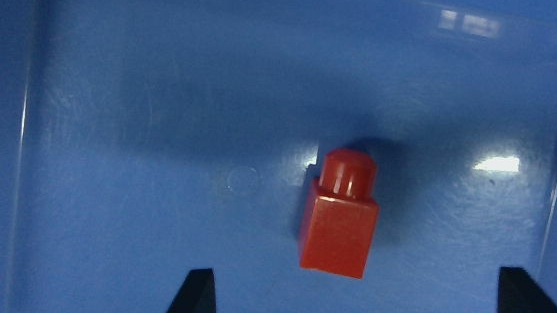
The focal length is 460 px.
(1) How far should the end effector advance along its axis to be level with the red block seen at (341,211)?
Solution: 55 mm.
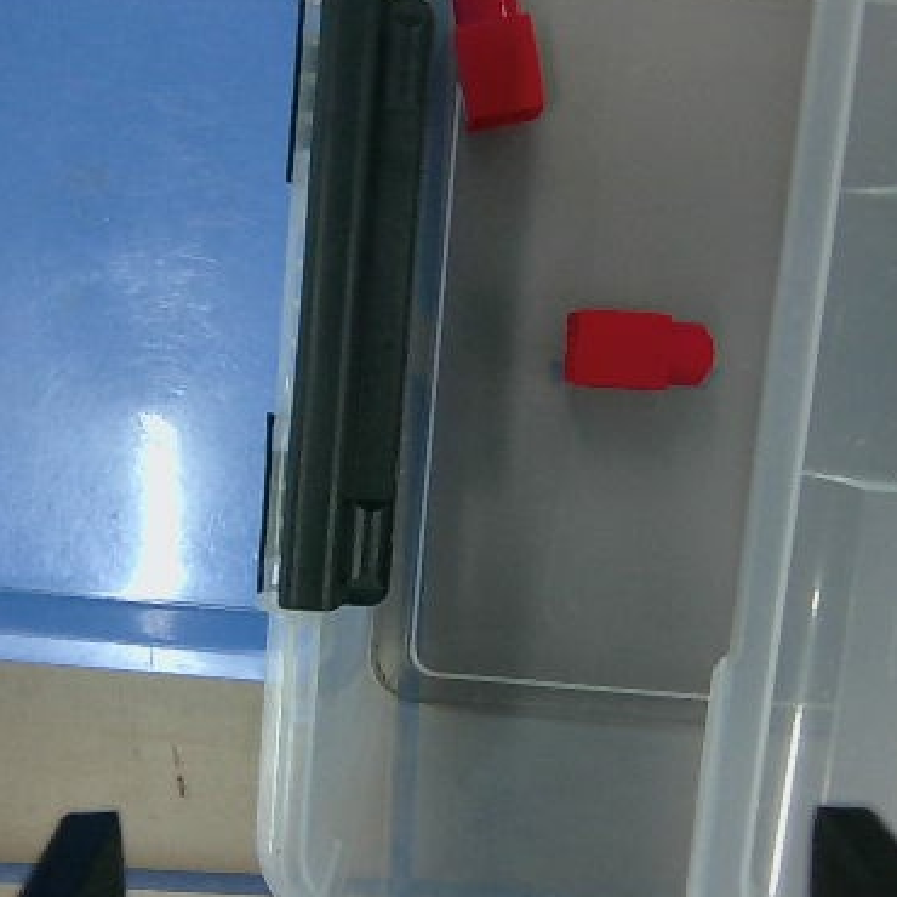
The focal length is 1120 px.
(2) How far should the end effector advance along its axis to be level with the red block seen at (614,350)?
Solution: 300 mm.
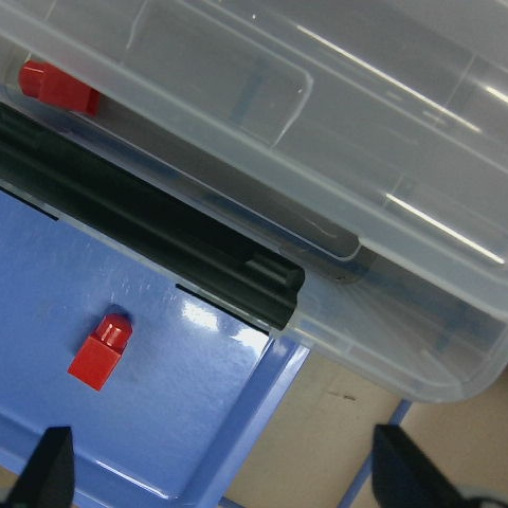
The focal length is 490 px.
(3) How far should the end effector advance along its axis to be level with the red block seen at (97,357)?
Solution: 231 mm.
